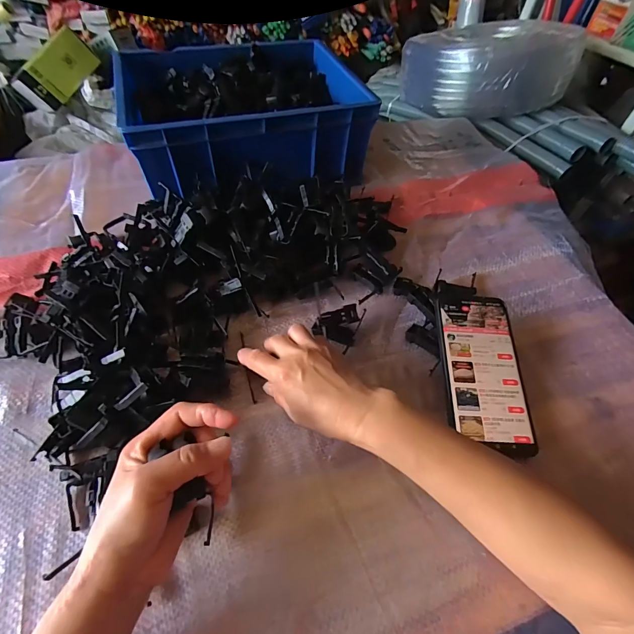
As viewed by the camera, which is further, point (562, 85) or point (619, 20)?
point (619, 20)

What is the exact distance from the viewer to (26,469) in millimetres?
302

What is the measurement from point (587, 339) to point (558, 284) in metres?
0.086

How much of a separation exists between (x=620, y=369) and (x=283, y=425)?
1.228 feet

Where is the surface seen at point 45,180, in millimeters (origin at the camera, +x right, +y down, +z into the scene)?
(-413, -208, 537)

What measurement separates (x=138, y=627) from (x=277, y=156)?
512 mm

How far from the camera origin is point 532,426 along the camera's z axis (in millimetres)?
336

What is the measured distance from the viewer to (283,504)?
29.7 centimetres

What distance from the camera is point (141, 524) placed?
0.664 feet

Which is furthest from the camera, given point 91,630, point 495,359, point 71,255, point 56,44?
point 56,44

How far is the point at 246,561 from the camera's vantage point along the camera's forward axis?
273 mm

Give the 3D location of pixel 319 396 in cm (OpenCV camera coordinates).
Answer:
(0.2, 6.4, 28.1)

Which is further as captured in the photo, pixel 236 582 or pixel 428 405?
pixel 428 405

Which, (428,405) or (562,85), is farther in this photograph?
(562,85)

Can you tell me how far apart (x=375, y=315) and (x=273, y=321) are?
120 millimetres

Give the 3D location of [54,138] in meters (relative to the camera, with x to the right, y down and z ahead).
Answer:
(-0.898, -0.610, 1.209)

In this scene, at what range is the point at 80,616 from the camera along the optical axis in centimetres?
19.0

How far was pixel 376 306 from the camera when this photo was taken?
16.86 inches

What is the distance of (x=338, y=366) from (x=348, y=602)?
0.565 feet

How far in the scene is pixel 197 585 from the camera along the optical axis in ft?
0.858

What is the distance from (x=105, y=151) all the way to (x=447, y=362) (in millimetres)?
625

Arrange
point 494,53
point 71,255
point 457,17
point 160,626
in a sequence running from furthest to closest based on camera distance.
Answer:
point 457,17, point 494,53, point 71,255, point 160,626

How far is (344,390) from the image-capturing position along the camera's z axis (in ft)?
0.919
